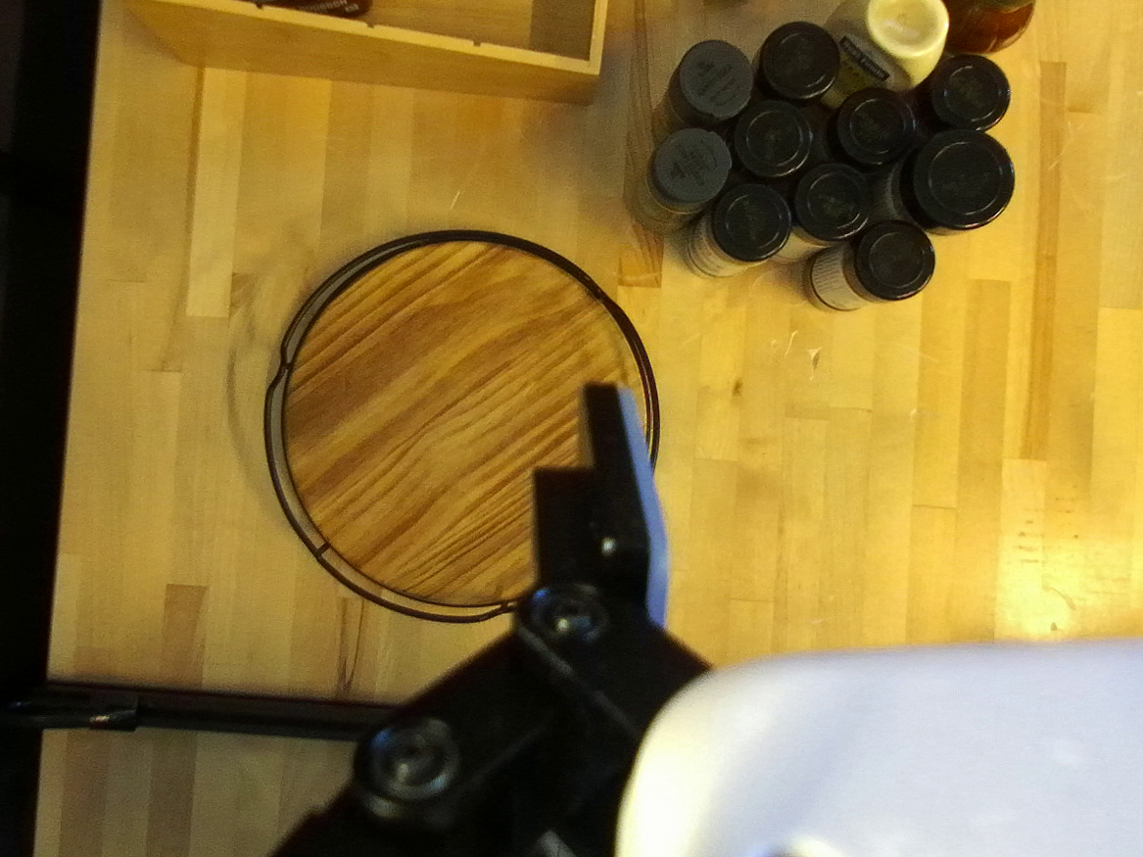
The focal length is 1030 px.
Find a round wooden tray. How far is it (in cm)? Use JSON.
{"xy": [453, 337], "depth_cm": 64.8}
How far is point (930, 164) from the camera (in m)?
0.55
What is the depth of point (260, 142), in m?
0.68
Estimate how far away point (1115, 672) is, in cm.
7.8
